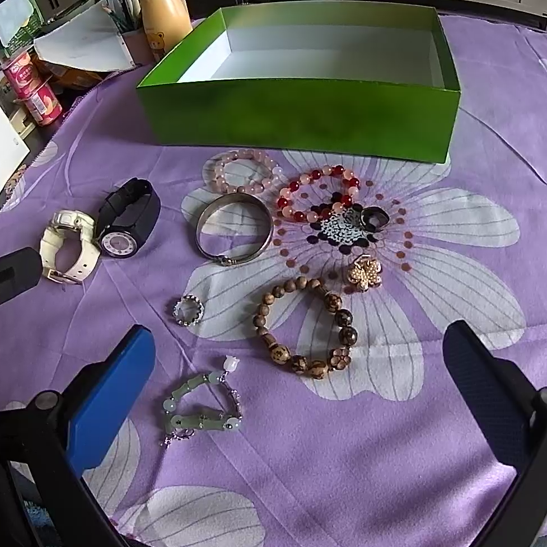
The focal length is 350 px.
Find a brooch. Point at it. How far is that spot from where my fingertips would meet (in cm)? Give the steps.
Where the fingertips would meet: pixel (303, 322), depth ≈ 12.9 cm
Brooch: pixel (365, 272), depth ≈ 21.1 cm
Ahead = object depth − fingertip depth = 21.1 − 12.9 = 8.2 cm
Right of the fingertips ≈ 3.9 cm
Down from the fingertips ≈ -0.8 cm
Distance = √(ahead² + right² + down²) = √(8.2² + 3.9² + (-0.8)²) = 9.1 cm
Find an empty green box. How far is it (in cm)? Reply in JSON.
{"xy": [300, 118], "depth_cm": 26.8}
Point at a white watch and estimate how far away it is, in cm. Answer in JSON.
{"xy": [68, 244], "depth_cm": 26.6}
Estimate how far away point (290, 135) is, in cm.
28.7
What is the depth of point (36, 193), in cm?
31.6
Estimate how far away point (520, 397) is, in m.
0.06
